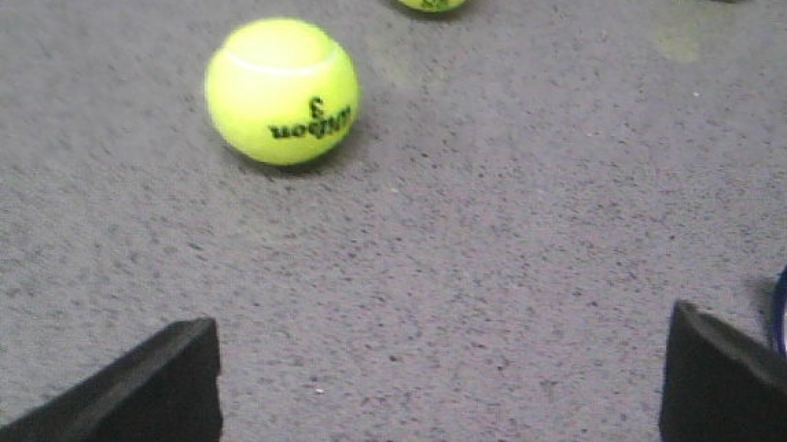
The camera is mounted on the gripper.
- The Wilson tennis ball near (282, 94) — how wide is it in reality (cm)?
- 6.6 cm
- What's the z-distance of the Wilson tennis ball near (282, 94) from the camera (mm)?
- 286 mm
